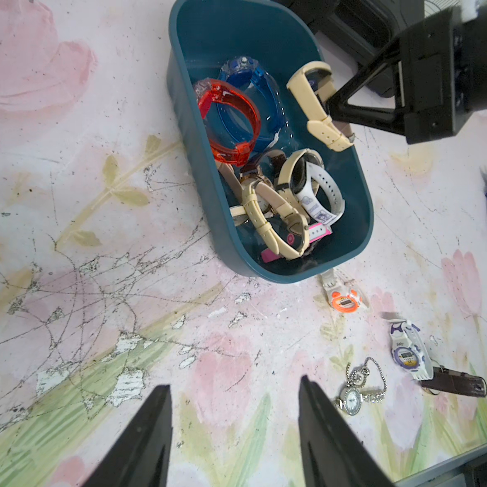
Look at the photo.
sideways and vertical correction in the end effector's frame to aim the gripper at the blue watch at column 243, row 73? 0.8 cm to the right; 10.3 cm up
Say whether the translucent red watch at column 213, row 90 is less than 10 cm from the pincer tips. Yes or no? No
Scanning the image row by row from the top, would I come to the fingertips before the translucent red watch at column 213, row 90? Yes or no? No
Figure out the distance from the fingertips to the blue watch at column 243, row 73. 28.5 cm
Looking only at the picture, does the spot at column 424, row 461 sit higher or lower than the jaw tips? Lower
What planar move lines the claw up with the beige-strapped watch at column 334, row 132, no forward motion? 8.5 cm to the right; 5.9 cm up
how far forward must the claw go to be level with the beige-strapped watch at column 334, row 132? 19.4 cm
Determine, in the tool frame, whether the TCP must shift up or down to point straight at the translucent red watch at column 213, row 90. Up
